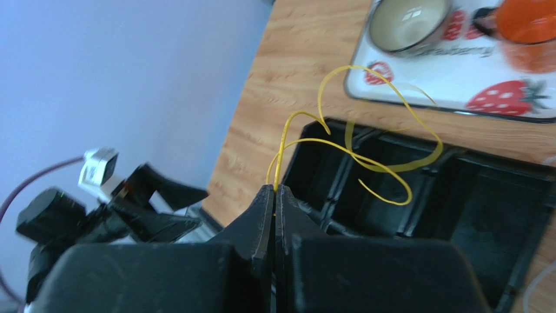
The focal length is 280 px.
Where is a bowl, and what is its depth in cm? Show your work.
Pixel: (408, 22)
Edges: (368, 27), (446, 27)
Span in the image = 446 - 368 = 78 px
Actual span ~ 12.4 cm
Depth = focal length * actual span / span in the image = 280 * 12.4 / 78 = 44.5 cm
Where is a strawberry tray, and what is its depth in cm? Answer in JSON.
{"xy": [460, 71], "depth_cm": 43.6}
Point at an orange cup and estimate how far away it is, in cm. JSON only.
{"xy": [518, 23], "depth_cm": 33.7}
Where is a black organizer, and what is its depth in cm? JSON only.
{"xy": [481, 205], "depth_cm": 37.9}
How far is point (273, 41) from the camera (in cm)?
80.9
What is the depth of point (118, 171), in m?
0.759
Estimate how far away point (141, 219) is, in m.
0.393
